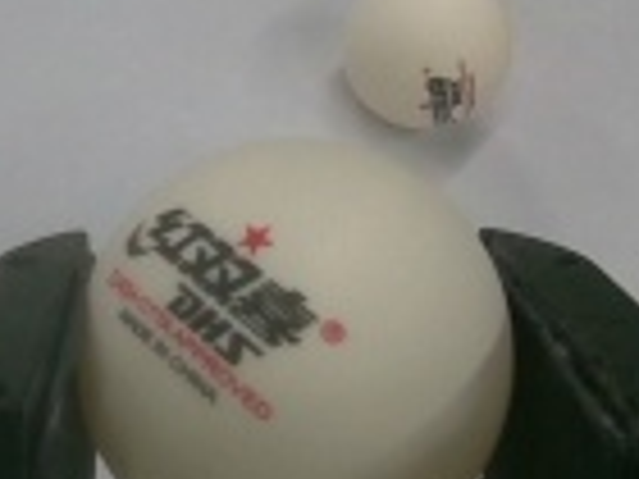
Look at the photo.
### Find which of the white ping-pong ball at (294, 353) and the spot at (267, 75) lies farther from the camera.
The spot at (267, 75).

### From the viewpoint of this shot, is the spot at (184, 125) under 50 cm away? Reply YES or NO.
YES.

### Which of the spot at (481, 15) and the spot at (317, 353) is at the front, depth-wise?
The spot at (317, 353).

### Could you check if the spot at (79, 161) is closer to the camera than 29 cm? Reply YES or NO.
YES.

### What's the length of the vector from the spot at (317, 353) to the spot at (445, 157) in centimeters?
About 19.1 cm.

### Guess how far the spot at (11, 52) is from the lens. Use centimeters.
About 22.7 cm.

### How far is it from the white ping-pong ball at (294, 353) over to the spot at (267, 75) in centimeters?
About 18.8 cm.

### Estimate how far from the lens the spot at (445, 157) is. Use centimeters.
About 25.6 cm.

